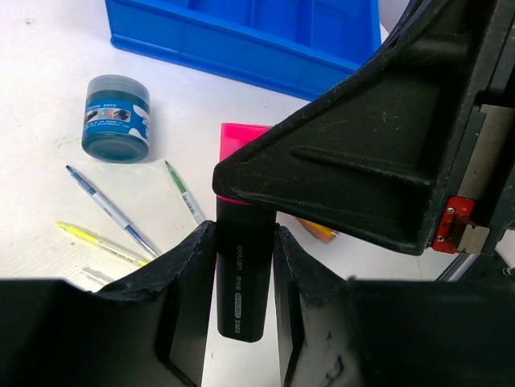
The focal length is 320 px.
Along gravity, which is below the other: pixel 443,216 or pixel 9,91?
Pixel 9,91.
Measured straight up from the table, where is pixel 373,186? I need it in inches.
10.4 inches.
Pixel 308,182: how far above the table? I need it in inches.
9.9 inches.
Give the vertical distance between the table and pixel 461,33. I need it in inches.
11.8 inches.
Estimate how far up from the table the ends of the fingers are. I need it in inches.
8.2 inches.
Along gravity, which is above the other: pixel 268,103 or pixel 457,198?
Pixel 457,198.
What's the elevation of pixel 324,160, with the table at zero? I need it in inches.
10.2 inches.
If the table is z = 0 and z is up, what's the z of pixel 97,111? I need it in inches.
2.3 inches.
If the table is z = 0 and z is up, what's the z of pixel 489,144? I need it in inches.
11.5 inches.
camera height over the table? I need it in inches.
13.7 inches.
